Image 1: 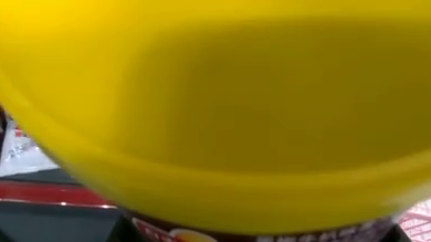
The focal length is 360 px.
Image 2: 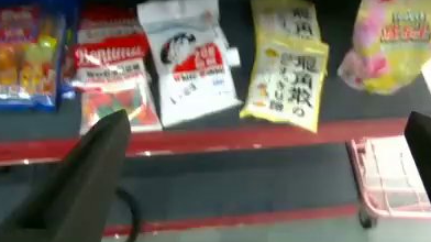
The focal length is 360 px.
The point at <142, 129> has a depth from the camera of 593 mm.
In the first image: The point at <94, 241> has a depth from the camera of 980 mm.
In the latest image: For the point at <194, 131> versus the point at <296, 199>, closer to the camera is the point at <194, 131>.
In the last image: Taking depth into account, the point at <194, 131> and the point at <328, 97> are 253 mm apart.
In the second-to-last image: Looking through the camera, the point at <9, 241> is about 946 mm away.
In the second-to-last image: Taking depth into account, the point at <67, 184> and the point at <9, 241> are 457 mm apart.
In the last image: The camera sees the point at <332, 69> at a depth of 684 mm.
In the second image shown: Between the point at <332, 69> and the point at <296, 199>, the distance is 423 mm.
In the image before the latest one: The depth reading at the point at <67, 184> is 652 mm.
